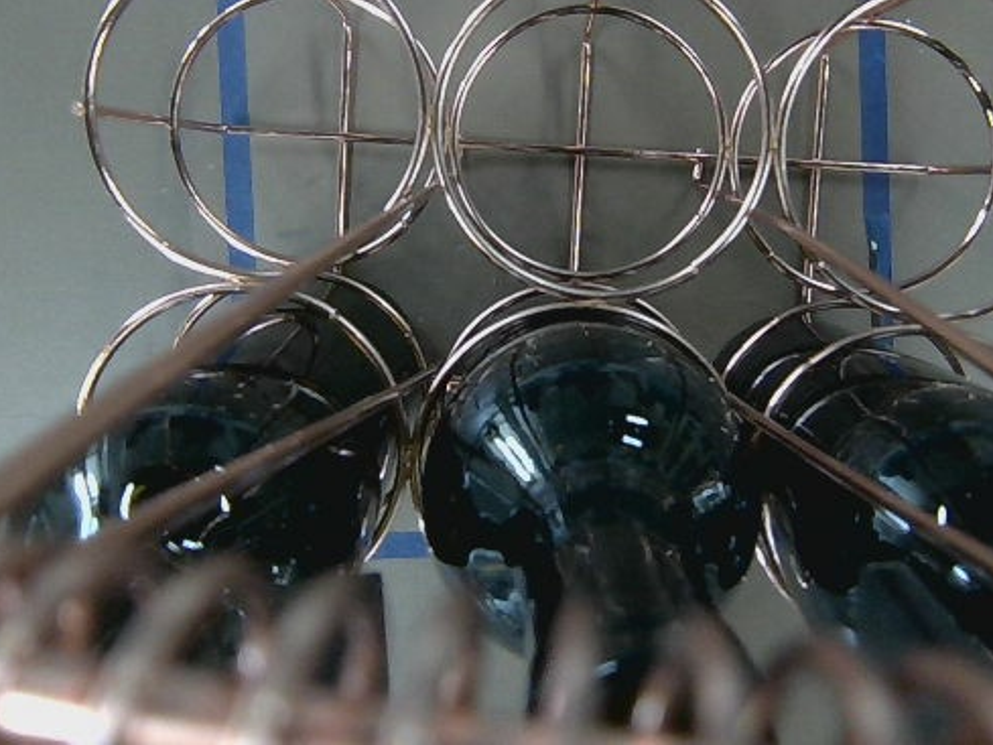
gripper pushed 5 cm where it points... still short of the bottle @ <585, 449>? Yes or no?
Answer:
No.
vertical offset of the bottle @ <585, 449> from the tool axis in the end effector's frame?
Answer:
2.0 cm up.
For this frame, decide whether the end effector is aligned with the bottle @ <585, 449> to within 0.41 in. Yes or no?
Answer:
No.
